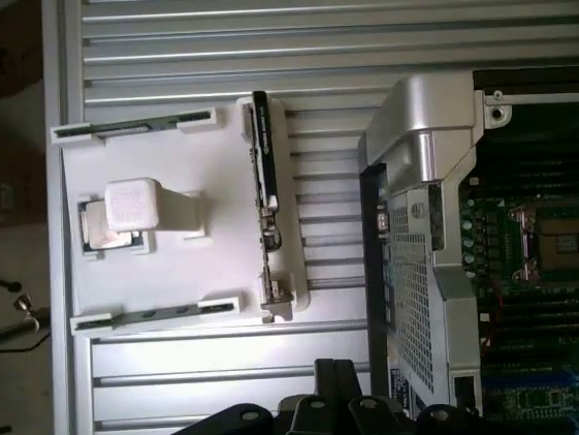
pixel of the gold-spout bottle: Not visible.
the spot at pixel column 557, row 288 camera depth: 350mm.
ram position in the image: column 137, row 125
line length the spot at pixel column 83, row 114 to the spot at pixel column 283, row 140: 192mm.
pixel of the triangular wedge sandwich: No triangular wedge sandwich in this image.
